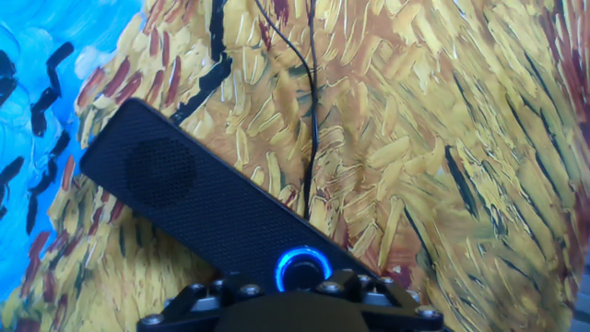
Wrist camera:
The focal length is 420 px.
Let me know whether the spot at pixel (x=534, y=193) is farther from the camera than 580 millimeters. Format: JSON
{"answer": false}

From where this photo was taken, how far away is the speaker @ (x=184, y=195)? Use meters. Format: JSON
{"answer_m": 0.264}

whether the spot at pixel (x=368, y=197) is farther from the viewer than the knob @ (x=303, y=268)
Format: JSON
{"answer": true}

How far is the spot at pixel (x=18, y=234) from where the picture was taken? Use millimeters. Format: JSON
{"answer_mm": 300}

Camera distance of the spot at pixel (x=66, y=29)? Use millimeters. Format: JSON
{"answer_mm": 308}

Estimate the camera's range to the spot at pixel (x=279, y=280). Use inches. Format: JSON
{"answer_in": 10.6}

